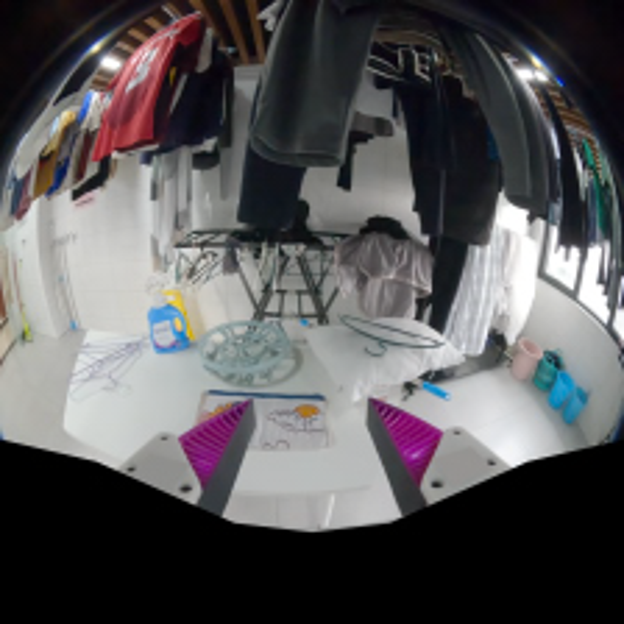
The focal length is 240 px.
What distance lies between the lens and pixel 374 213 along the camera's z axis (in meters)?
1.798

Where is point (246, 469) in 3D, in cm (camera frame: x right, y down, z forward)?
(-14.7, 35.3, 44.5)

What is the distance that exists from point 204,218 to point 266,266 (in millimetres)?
782

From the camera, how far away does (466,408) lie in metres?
1.625

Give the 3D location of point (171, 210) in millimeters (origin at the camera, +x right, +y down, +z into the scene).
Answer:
(-727, -520, 1024)

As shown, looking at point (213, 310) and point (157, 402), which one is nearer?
point (157, 402)

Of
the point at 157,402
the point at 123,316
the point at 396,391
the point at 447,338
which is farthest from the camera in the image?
the point at 123,316

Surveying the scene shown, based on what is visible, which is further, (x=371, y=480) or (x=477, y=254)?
(x=477, y=254)

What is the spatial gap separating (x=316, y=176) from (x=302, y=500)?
81.82 inches

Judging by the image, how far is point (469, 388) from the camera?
1850mm

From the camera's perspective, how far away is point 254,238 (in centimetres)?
137.2

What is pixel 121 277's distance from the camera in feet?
5.537

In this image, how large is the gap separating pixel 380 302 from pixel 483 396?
4.908 feet

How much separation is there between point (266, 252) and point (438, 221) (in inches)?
37.31

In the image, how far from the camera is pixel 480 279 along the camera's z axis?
1.477 m

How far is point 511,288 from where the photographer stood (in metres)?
1.664

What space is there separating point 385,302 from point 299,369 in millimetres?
780

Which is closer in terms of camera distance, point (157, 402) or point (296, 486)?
point (296, 486)

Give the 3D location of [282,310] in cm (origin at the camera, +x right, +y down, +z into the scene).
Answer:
(-19.5, -0.4, 160.4)

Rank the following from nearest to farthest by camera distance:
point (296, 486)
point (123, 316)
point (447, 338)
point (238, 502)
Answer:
point (296, 486), point (238, 502), point (447, 338), point (123, 316)

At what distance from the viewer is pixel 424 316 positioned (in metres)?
1.611

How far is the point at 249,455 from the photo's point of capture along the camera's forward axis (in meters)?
0.482

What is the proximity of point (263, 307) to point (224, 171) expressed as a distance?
0.998 meters
